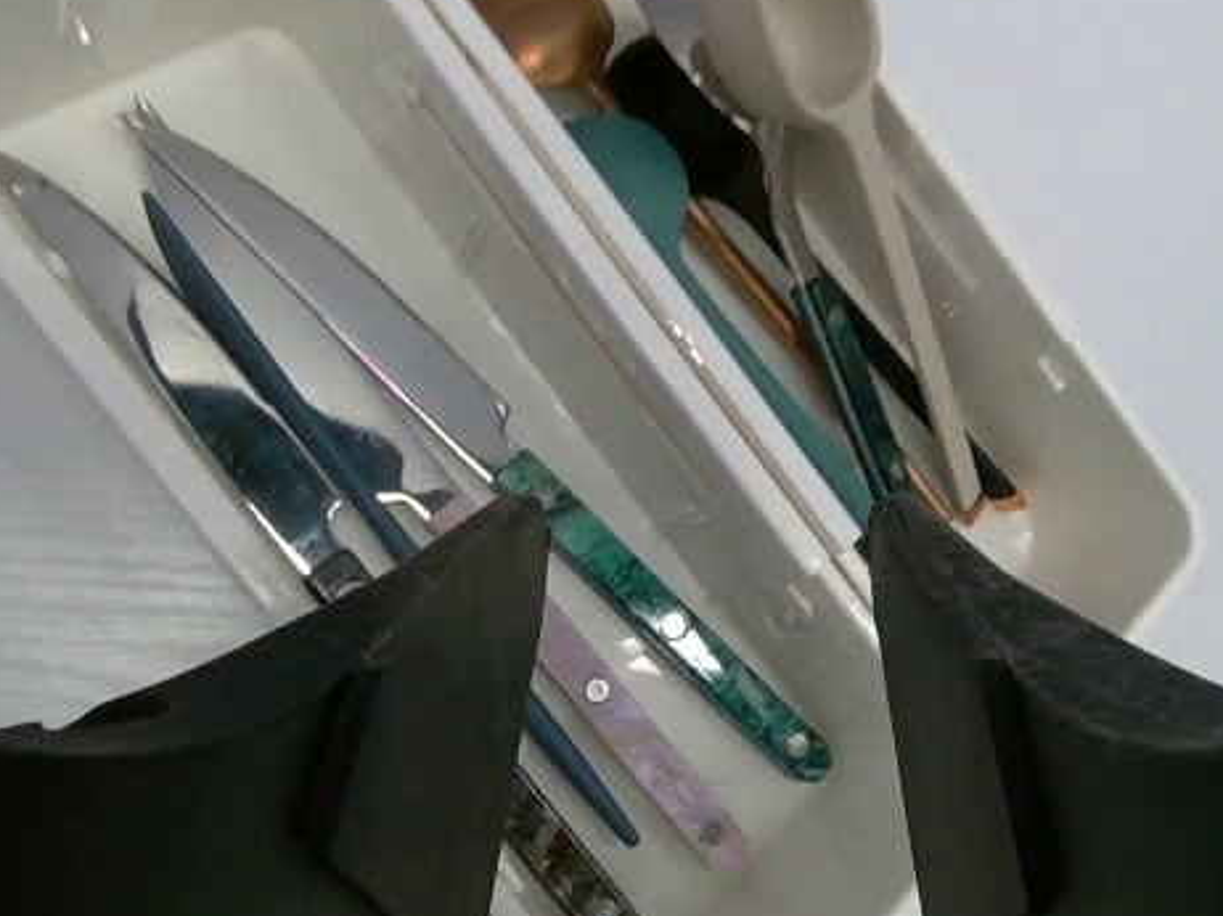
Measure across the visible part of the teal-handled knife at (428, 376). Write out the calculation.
Real span ≈ 22.4 cm
Endpoints: (185, 138), (827, 768)
Span in pixels = √((827 − 185)² + (768 − 138)²) = 899 px
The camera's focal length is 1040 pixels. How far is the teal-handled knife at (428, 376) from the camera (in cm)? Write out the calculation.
Distance from the camera = focal length × real span ÷ span in pixels = 1040 × 22.4 ÷ 899 = 25.9 cm
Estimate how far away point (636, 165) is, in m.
0.27
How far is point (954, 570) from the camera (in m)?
0.11
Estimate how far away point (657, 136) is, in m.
0.27
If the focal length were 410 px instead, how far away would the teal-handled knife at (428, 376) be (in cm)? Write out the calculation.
Distance from the camera = focal length × real span ÷ span in pixels = 410 × 22.4 ÷ 899 = 10.2 cm
